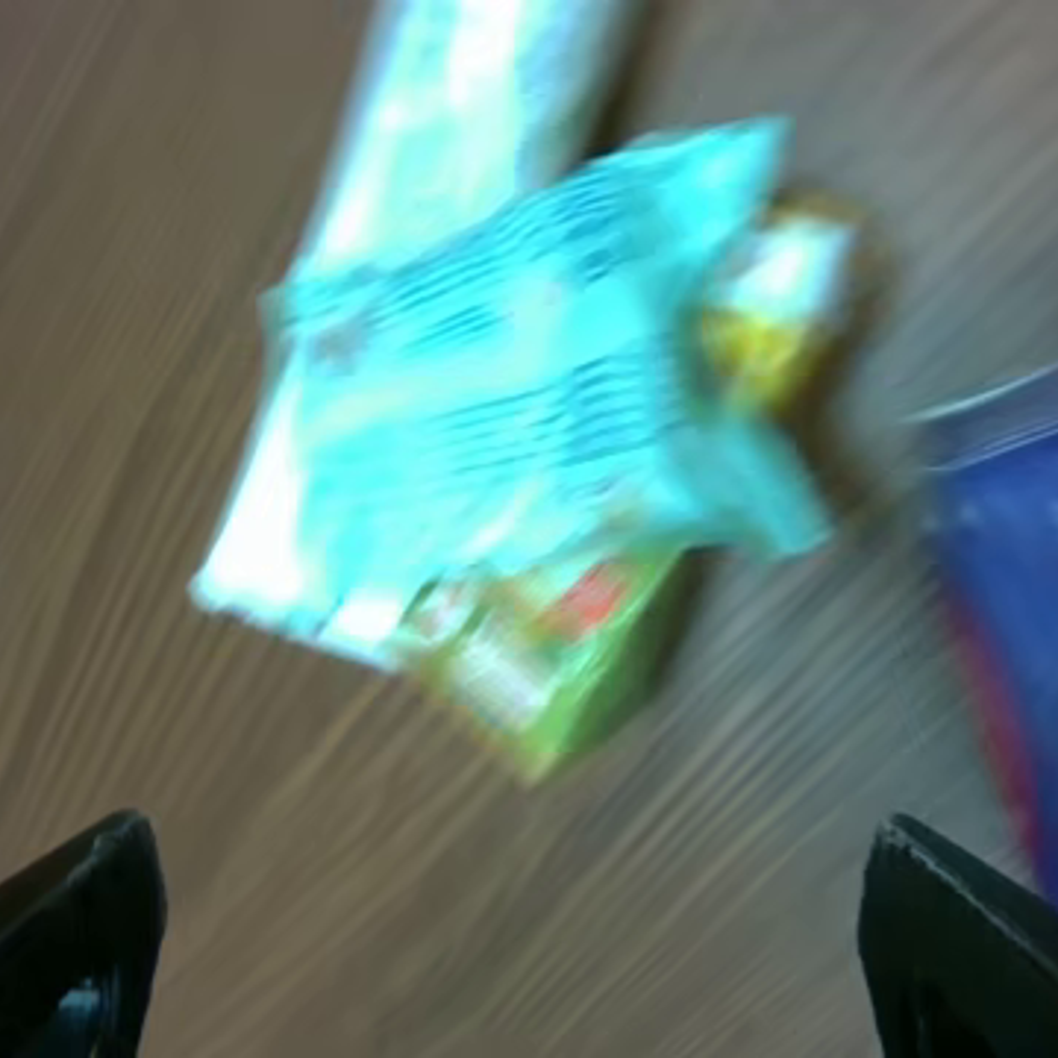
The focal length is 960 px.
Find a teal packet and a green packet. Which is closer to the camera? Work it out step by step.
Teal packet: pixel (524, 439), depth ≈ 19.2 cm
Green packet: pixel (536, 645), depth ≈ 21.2 cm
Comparison: 19.2 < 21.2
Closer to the camera: teal packet
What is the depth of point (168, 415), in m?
0.318
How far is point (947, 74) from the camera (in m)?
0.207
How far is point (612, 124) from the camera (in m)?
0.241
